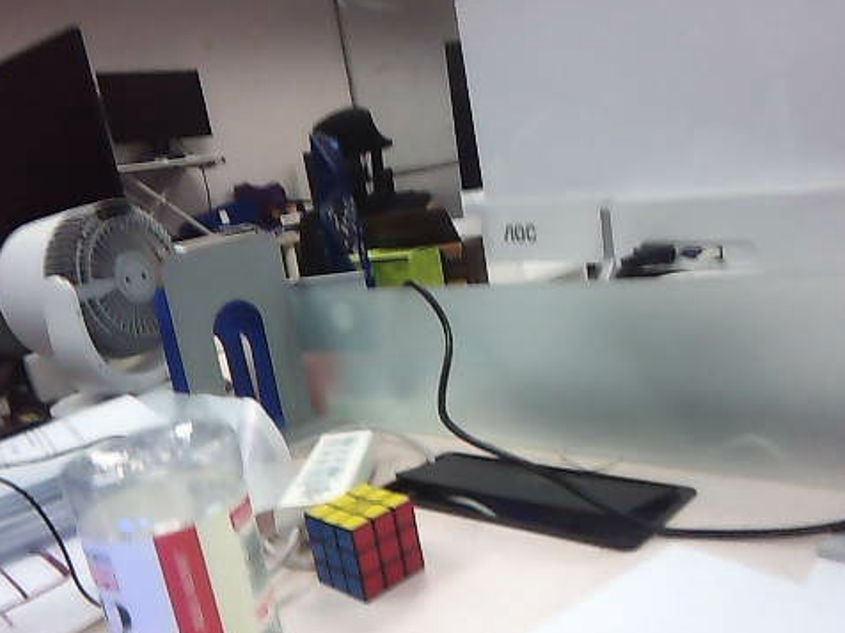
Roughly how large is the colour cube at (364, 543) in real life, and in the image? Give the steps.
Physical size ≈ 8.2 cm
Edge pixels: (353, 488), (376, 594)
Apparent size = √((376 − 353)² + (594 − 488)²) = 108 px
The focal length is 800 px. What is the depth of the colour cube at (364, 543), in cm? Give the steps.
Distance from the camera = focal length × physical size / apparent size = 800 × 8.2 / 108 = 60.7 cm
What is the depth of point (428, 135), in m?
5.458
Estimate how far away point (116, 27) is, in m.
3.863
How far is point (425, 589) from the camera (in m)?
0.566
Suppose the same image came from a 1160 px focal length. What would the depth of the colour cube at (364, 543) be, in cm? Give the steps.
Distance from the camera = focal length × physical size / apparent size = 1160 × 8.2 / 108 = 88.1 cm
